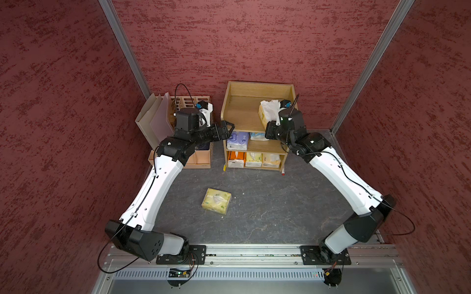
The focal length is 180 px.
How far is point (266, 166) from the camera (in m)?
1.01
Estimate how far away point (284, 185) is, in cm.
97.1
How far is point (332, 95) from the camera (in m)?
1.07
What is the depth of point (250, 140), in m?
0.93
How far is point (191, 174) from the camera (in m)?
1.01
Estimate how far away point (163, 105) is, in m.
0.91
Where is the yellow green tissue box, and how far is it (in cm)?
(213, 198), 85.6 cm
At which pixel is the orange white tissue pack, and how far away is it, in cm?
(237, 159), 96.9 cm
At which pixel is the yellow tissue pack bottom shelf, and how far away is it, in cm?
(253, 159), 98.0 cm
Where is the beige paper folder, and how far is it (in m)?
(151, 109), 0.893 m
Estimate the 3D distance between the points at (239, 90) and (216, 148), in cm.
39.8
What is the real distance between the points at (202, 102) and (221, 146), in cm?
30.9
